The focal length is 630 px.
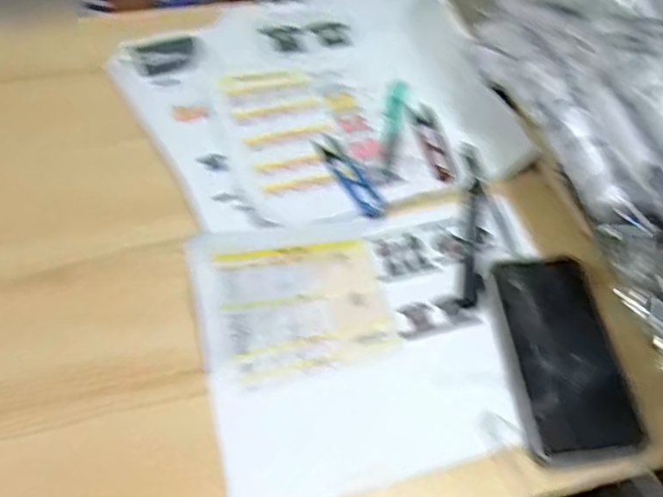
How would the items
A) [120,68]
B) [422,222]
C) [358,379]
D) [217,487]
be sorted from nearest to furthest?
1. [217,487]
2. [358,379]
3. [422,222]
4. [120,68]

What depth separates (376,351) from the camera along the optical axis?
1.541 ft

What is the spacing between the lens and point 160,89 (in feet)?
2.08

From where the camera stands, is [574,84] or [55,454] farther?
[574,84]

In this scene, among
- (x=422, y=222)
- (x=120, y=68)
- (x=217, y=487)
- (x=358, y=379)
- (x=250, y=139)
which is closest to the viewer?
(x=217, y=487)

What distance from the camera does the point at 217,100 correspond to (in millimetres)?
626

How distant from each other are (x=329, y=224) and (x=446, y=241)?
0.327 feet

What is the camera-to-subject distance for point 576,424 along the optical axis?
0.51 m

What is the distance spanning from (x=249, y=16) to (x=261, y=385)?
42.3 centimetres

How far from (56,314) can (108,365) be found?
62mm

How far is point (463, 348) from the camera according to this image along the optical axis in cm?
46.7

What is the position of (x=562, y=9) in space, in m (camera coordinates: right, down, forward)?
(0.177, -0.183, 0.476)

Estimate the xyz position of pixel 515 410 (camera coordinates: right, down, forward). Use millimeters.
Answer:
(128, 113, 435)

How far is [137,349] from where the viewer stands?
46.8 cm

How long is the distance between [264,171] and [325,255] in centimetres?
11.3

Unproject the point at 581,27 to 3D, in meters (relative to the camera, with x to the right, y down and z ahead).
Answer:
(0.186, -0.165, 0.463)

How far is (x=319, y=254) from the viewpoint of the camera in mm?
518

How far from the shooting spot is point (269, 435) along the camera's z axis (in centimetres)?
42.8

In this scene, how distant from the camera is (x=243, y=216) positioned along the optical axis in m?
0.53

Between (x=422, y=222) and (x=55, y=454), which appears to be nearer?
(x=55, y=454)

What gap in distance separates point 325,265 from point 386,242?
0.186 feet

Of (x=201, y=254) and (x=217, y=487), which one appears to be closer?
(x=217, y=487)

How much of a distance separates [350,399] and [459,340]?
0.308 ft
